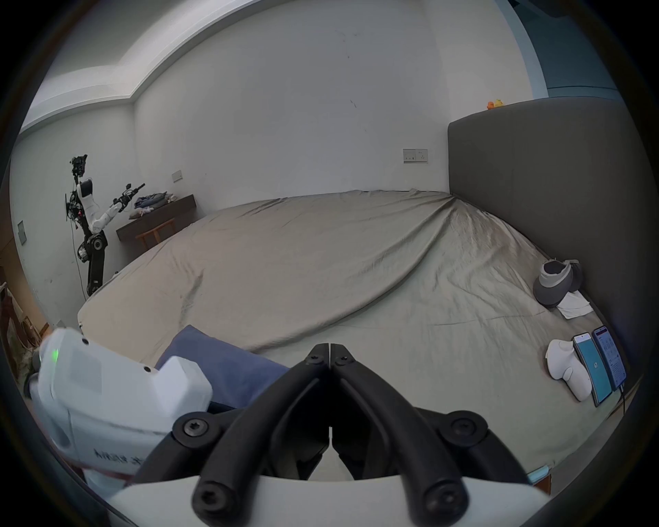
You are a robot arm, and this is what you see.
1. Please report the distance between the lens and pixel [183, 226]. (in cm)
165.2cm or so.
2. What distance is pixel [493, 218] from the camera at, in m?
Estimated at 0.633m.
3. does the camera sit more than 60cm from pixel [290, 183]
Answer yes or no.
Yes
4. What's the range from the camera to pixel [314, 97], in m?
The depth is 1.025m.
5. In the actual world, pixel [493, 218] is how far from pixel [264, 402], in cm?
Straight line: 96.7cm.
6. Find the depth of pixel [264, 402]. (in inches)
Looks like 2.2in.
